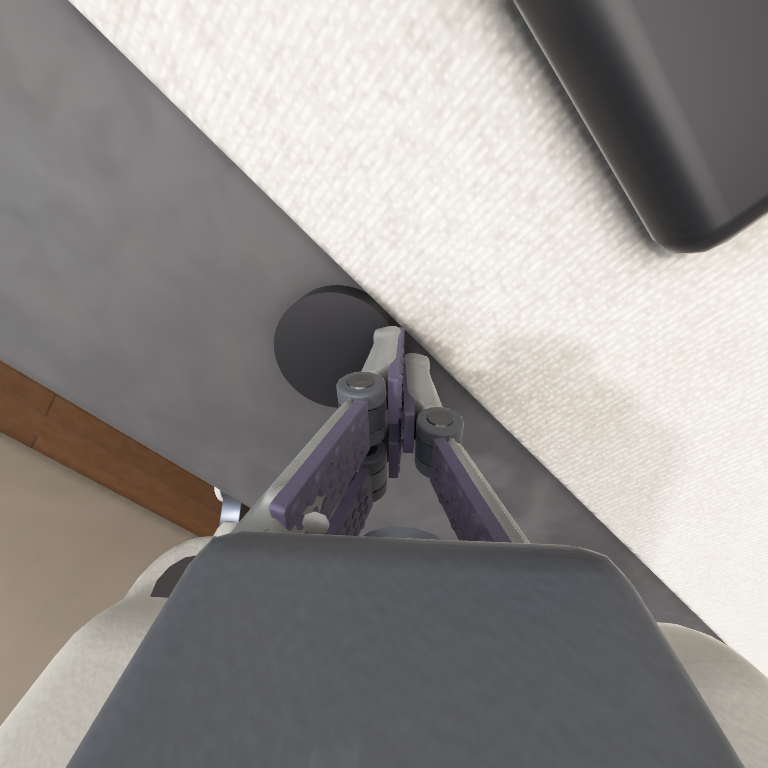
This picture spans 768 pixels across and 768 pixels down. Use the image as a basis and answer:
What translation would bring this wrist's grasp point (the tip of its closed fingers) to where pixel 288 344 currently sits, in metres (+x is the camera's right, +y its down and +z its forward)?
(-0.053, -0.020, 0.011)

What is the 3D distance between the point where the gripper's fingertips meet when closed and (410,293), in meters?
0.041

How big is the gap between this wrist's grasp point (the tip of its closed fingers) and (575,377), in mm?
87

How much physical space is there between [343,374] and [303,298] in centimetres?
4.0

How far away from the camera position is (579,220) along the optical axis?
115mm

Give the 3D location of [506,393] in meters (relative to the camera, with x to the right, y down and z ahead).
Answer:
(0.063, 0.005, 0.155)

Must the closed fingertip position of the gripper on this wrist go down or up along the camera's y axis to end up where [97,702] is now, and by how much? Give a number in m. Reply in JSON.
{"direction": "down", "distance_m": 0.030}

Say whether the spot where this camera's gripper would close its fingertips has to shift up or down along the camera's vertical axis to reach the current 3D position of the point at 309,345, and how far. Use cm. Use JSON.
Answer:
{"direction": "up", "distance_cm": 2.0}

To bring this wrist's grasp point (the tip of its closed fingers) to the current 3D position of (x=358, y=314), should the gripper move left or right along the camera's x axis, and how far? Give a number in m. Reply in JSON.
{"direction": "left", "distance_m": 0.019}

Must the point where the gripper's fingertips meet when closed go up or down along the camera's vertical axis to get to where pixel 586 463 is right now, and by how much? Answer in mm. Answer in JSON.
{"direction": "down", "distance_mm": 44}

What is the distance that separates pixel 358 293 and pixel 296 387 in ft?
0.188

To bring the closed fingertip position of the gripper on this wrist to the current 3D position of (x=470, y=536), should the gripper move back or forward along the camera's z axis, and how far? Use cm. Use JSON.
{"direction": "back", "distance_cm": 6.2}

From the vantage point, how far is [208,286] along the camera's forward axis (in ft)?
0.484

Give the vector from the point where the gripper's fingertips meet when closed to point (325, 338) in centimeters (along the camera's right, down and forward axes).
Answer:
(-3.5, -2.3, 0.8)

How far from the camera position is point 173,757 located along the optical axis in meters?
0.013

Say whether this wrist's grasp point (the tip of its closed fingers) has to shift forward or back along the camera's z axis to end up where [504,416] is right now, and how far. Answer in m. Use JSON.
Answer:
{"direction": "forward", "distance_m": 0.029}

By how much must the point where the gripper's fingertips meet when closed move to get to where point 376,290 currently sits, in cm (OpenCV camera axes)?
(-1.1, -4.3, 0.1)

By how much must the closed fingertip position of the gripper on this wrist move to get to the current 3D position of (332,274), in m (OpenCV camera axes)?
(-0.032, -0.052, 0.008)

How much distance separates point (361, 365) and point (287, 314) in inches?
1.61

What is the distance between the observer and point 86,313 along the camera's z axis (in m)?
0.159
